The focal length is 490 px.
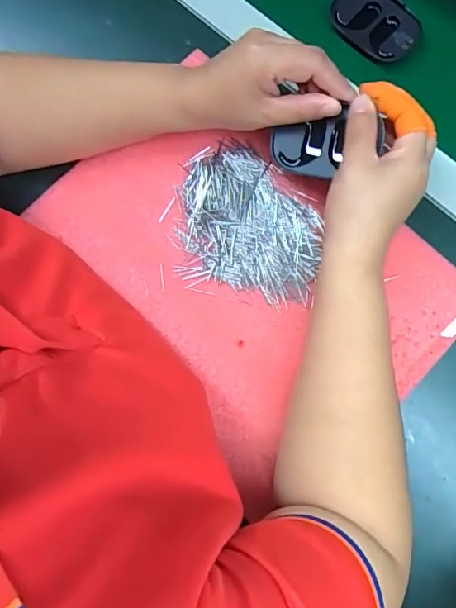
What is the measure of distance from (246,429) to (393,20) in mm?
394

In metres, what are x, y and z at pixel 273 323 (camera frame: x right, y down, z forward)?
(0.040, 0.015, 0.416)

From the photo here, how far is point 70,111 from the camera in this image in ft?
1.312

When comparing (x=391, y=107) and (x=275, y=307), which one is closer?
(x=391, y=107)

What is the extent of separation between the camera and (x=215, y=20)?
1.498 ft

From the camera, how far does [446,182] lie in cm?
40.0

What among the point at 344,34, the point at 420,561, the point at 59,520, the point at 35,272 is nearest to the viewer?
the point at 59,520

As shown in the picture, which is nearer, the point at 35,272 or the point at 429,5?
the point at 35,272

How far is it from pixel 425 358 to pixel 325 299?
115 mm

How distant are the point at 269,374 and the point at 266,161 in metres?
0.185

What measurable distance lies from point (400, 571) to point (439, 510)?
0.307 ft

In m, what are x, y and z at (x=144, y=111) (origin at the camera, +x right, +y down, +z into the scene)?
(-0.067, -0.157, 0.393)

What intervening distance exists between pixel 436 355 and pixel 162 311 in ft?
0.760

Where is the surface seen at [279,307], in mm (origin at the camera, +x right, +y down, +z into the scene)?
(45, 2, 417)

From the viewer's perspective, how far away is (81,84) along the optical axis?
389mm

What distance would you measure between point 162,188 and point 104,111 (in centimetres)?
7.8

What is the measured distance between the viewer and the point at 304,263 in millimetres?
414

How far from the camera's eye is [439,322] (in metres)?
0.394

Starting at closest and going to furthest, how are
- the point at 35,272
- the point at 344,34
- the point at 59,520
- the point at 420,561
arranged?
1. the point at 59,520
2. the point at 35,272
3. the point at 420,561
4. the point at 344,34

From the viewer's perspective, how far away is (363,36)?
1.422 ft

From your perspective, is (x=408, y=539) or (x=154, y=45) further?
(x=154, y=45)

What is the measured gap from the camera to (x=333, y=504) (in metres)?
0.321

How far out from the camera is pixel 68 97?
394mm
